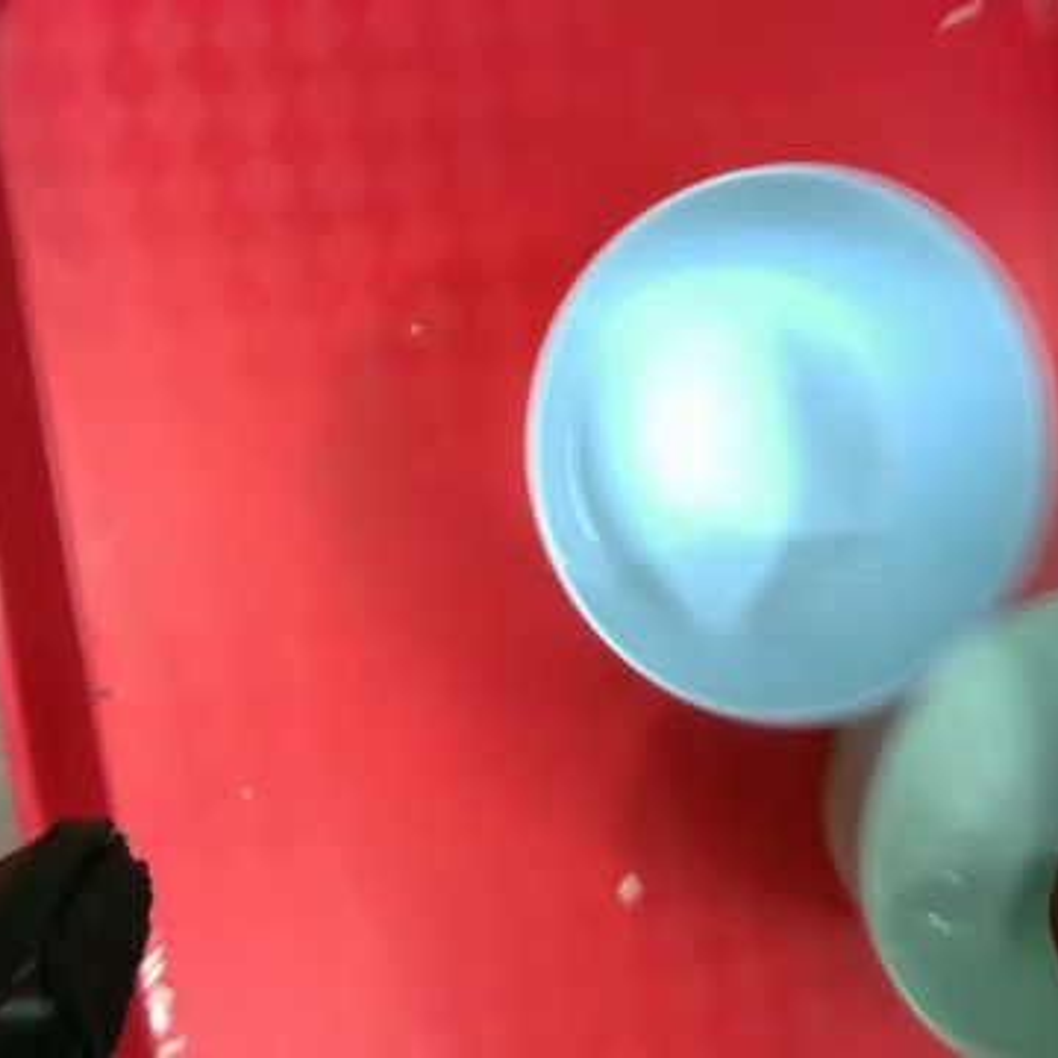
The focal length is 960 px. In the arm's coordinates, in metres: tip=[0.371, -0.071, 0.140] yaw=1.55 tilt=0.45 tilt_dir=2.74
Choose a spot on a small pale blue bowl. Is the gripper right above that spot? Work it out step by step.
Small pale blue bowl: at (792, 421)
Where the gripper would land: (493, 638)
Gap right in the image ~ 0.078 m
Gap up in the image ~ 0.057 m
Image right, in the arm's axes = (cos(yaw), sin(yaw)) = (cos(1.55), sin(1.55)) = (0.021, 1.000)
Image up, in the arm's axes = (-sin(yaw), cos(yaw)) = (-1.000, 0.021)
Move = gap right * image right + gap up * image up = 0.078 * (0.021, 1.000) + 0.057 * (-1.000, 0.021) = (-0.055, 0.079) m
Target = tip + move = (0.371, -0.071) + (-0.055, 0.079) = (0.316, 0.008) m
Length of the move = sqrt((-0.055)**2 + 0.079**2) = 0.096 m
Lined up (within 0.02 m)? 0.096 >= 0.02, so no
